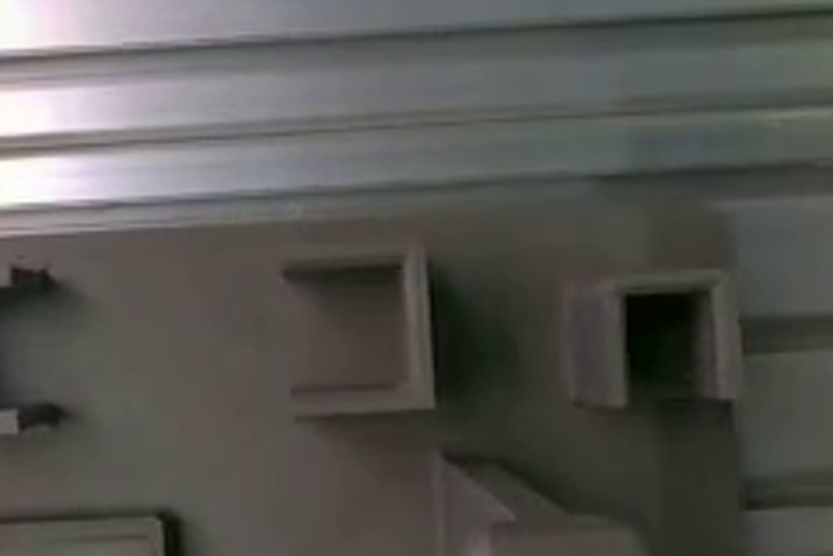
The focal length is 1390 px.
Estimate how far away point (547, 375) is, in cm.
35.0
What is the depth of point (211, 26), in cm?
35.9
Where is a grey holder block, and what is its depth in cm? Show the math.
Pixel: (645, 337)
Edge pixels: (566, 345), (737, 333)
Span in pixels = √((737 − 566)² + (345 − 333)²) = 171 px
True span ≈ 4.2 cm
Depth = focal length × true span ÷ span in pixels = 1390 × 4.2 ÷ 171 = 34.1 cm
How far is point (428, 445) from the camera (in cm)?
34.9
